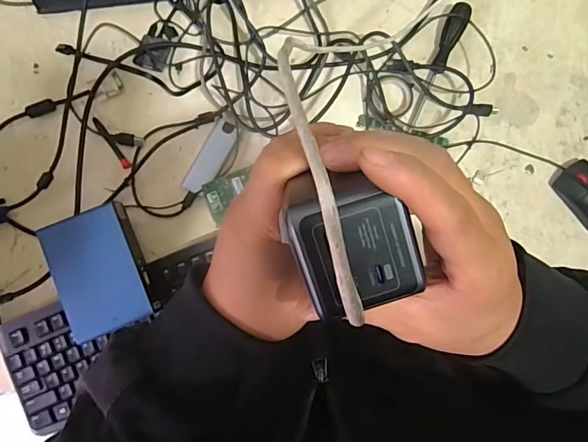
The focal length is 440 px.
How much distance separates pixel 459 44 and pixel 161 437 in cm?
59.6

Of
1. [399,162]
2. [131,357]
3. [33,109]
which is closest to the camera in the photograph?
[399,162]

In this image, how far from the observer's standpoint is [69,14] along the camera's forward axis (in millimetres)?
597

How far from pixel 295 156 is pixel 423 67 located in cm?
44.0

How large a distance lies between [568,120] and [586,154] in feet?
0.18

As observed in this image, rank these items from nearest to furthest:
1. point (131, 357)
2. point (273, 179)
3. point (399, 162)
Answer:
point (399, 162), point (273, 179), point (131, 357)

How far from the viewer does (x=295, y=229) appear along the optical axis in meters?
0.17

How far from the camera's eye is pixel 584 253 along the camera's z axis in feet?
1.94

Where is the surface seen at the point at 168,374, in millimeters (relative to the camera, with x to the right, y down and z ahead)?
(-65, 80, 247)

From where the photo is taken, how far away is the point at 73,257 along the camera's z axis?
1.790ft

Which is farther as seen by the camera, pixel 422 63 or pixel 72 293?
pixel 422 63

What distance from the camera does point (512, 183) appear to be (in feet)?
1.95

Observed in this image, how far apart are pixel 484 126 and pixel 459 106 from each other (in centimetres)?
4.6

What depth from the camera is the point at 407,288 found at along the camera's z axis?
0.596ft

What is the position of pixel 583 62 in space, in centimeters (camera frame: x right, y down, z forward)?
(42.0, -23.0, 58.8)

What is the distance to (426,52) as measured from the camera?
0.59 metres

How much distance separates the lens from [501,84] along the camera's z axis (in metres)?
0.59

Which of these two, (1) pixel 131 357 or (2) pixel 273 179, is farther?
(1) pixel 131 357

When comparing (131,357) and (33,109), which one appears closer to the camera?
(131,357)

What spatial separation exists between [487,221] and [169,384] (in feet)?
0.60

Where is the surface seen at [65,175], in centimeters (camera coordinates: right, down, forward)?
(-28.9, -6.2, 58.2)

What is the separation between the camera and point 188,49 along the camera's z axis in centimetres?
60.2

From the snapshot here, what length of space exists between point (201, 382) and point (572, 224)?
564mm
